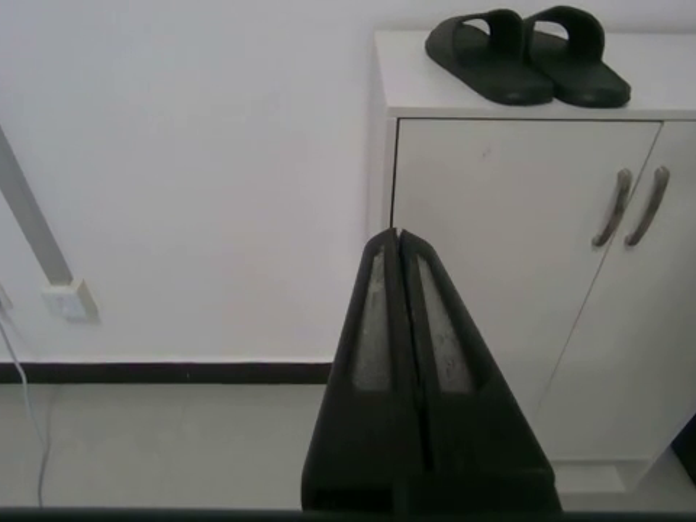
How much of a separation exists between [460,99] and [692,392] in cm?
55.3

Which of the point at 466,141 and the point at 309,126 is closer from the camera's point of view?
the point at 466,141

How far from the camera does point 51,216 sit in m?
0.729

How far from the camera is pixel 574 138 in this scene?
1.290 feet

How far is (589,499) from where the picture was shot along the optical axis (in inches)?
31.98

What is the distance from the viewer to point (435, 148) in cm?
39.1

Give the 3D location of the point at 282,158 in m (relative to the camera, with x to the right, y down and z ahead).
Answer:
(-0.095, -0.147, 0.678)

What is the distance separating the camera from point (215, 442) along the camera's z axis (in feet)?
2.913

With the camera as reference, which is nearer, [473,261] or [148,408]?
[473,261]

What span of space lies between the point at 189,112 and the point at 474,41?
1.242ft

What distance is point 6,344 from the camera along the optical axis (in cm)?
90.3

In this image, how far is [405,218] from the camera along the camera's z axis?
0.432 meters

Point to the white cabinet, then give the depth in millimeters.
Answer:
(506, 174), 411 millimeters

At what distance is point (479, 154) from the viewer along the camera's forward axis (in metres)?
0.398

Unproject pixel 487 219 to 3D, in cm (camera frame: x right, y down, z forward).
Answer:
(13.1, -3.9, 44.0)

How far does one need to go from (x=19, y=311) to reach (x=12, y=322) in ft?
0.130

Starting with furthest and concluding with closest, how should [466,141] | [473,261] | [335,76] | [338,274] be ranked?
[338,274] → [335,76] → [473,261] → [466,141]

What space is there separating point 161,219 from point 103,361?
385 mm
